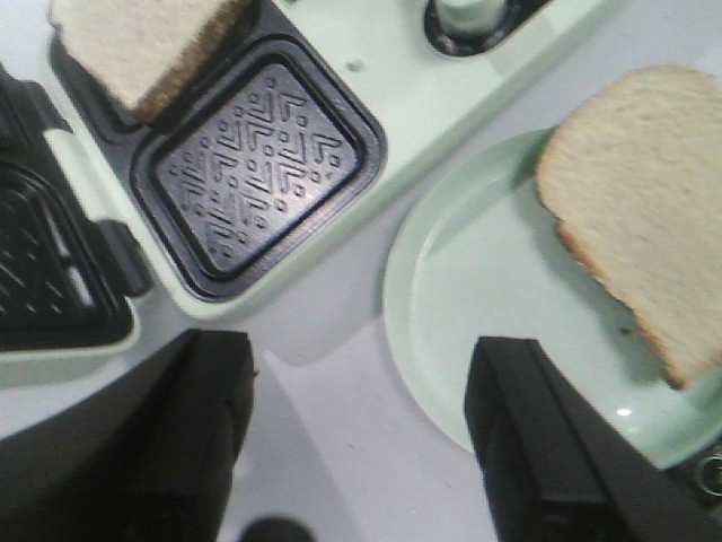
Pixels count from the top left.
1. The surface at (254, 33) is how far from the camera?
~329 millimeters.
2. The surface at (331, 203) is how far from the camera?
~291 millimeters.
3. The surface at (131, 53) is how far from the camera?
~335 millimeters.
